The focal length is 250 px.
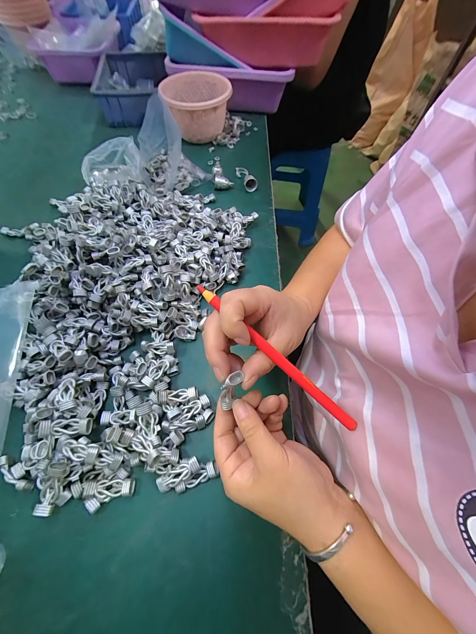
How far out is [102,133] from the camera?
0.603m

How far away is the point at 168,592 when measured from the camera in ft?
0.715

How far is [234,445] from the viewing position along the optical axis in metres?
0.215

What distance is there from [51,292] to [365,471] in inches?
15.77

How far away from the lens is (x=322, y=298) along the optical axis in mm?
276

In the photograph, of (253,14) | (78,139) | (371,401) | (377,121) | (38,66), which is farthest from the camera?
(377,121)

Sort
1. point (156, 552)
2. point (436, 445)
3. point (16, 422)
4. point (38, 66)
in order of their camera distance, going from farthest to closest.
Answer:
point (38, 66) > point (16, 422) > point (156, 552) > point (436, 445)

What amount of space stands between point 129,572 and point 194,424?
13.1cm

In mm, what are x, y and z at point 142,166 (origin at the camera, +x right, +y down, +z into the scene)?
(-180, -284, 470)

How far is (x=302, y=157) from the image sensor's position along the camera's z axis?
96.6 centimetres

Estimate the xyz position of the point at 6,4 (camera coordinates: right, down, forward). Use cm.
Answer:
(-67.1, -90.8, 72.4)

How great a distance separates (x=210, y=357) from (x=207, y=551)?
0.189 metres

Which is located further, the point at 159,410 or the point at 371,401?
the point at 159,410

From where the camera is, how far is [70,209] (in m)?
0.358

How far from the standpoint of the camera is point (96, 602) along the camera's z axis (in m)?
0.212

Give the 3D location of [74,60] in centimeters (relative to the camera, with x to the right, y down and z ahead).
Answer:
(-40.9, -64.1, 62.4)

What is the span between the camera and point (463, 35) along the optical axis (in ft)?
3.190

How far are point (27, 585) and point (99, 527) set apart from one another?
0.212 feet

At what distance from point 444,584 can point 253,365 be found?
16.4 centimetres

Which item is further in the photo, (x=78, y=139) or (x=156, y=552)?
(x=78, y=139)

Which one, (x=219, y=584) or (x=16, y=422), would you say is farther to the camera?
(x=16, y=422)

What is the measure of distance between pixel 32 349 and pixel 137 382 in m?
0.139

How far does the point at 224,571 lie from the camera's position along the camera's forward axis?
0.742ft
